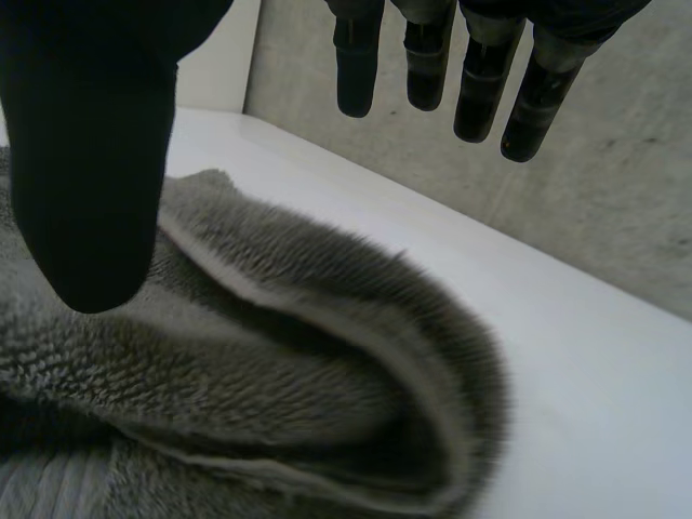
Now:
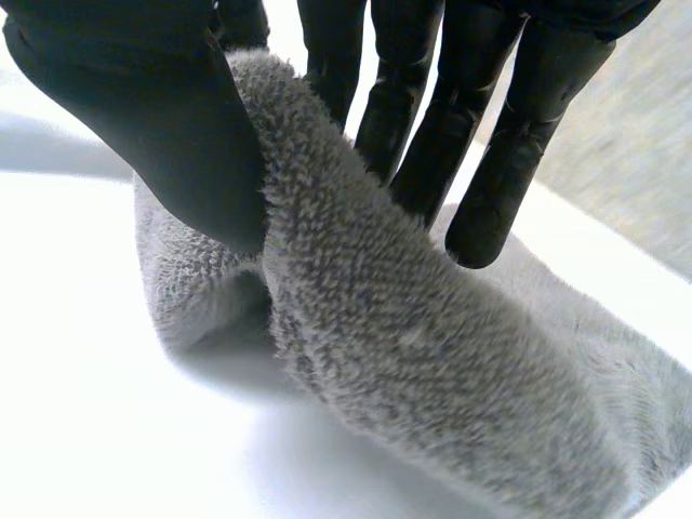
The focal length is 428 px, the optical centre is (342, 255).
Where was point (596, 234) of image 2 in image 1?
[404, 189]
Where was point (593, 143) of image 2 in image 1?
[385, 108]
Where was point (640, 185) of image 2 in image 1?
[429, 139]
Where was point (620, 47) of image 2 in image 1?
[387, 18]
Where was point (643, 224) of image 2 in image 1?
[438, 172]
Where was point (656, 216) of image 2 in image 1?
[446, 164]
